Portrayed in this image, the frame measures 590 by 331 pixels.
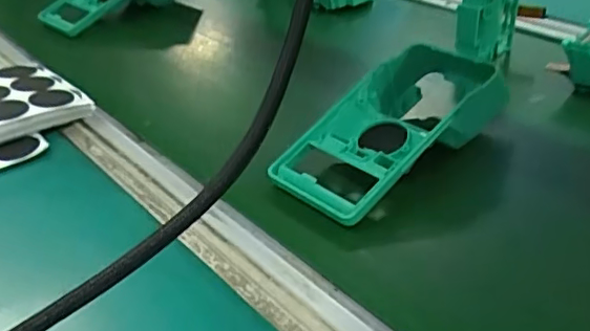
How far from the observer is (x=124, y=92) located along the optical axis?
0.75 m

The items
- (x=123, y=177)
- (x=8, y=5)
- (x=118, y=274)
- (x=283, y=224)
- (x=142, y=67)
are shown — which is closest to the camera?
(x=118, y=274)

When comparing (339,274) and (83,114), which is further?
(83,114)

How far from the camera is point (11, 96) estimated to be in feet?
1.67

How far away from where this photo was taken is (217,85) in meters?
0.67

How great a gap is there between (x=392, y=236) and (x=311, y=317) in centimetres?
8.2

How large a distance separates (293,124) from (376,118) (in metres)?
0.16

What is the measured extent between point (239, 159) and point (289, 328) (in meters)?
0.16

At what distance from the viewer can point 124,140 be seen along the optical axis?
49.2 centimetres

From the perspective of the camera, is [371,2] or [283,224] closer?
[283,224]

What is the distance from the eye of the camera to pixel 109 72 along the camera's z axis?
736mm

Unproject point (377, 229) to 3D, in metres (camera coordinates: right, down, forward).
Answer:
(0.051, 0.040, 0.380)

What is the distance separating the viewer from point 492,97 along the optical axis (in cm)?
44.0

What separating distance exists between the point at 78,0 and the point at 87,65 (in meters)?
0.08

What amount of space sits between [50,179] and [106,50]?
11.76 inches

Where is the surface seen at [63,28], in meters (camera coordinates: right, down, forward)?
(-0.275, -0.163, 0.731)

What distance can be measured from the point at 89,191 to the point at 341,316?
213 millimetres

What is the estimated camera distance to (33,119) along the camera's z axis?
0.48m

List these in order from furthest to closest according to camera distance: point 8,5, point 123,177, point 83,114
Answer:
point 8,5 → point 83,114 → point 123,177

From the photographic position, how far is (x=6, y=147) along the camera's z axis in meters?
0.47

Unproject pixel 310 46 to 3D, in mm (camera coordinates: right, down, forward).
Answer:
(16, -124, 639)

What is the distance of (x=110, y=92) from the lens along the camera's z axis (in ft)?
2.50

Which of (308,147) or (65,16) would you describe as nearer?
(308,147)
